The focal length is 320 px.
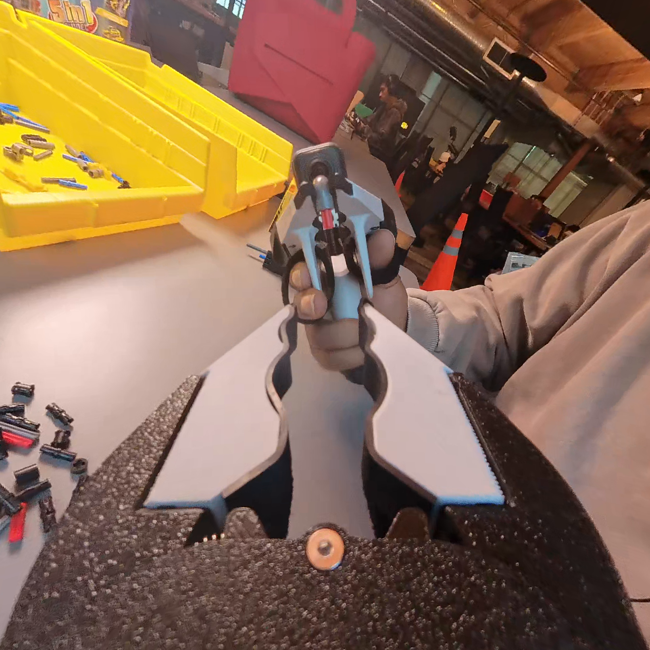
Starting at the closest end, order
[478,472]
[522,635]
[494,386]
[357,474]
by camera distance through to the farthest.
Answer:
[522,635], [478,472], [357,474], [494,386]

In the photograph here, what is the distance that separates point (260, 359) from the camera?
0.333ft

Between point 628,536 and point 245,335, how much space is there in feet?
1.033

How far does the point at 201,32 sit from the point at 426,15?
5.805m

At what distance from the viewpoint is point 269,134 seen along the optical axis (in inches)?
22.69

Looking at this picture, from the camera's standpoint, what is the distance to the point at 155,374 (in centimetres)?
23.8

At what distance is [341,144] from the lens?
50.20 inches

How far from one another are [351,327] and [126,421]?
0.157 meters

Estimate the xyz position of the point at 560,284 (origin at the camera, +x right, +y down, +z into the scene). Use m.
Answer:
(0.241, -0.041, 0.327)

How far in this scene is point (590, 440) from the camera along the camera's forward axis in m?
0.227

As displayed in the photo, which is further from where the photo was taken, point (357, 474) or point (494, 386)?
point (494, 386)

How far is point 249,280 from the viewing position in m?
0.391

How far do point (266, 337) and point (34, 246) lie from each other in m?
0.278

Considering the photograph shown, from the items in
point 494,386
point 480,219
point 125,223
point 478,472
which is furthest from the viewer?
point 480,219

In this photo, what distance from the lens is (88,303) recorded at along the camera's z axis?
0.850 feet

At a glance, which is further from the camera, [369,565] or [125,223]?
[125,223]

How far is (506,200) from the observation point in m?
3.156

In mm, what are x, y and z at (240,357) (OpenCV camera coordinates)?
(-26, 11, 102)

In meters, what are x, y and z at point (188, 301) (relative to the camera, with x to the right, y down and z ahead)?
(-0.129, -0.021, 0.314)

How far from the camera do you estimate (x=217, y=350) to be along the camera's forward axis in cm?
28.3

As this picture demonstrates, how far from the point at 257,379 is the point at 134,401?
16.6 centimetres

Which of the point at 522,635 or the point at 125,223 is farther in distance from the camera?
the point at 125,223

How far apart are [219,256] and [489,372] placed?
348mm
